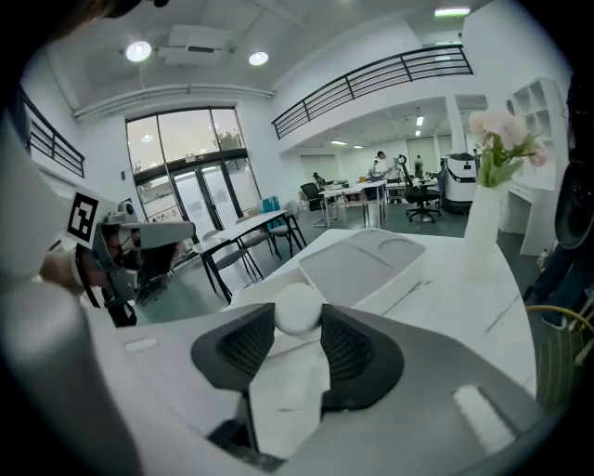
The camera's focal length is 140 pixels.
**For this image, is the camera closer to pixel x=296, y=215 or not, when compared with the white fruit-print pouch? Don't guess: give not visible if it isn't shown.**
not visible

